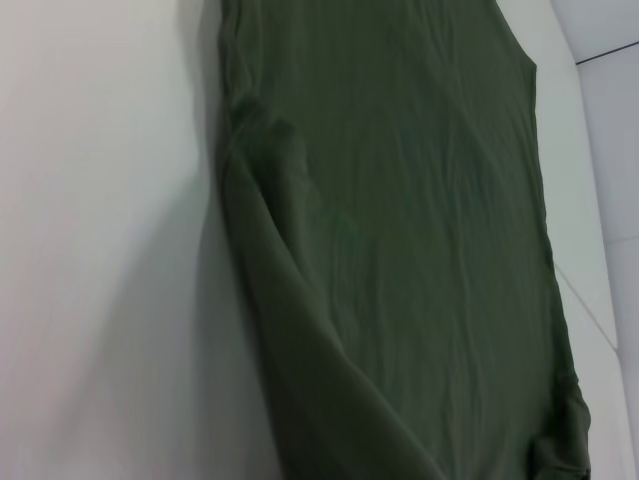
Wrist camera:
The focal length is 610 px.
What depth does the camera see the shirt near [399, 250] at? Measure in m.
approx. 0.357 meters
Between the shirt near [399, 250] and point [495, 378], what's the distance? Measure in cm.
approx. 15.4 centimeters
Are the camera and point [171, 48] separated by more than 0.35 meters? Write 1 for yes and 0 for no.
0
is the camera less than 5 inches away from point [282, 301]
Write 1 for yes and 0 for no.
0
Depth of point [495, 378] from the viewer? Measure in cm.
approx. 44.7 centimeters
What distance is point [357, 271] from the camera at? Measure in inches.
approx. 12.2 inches
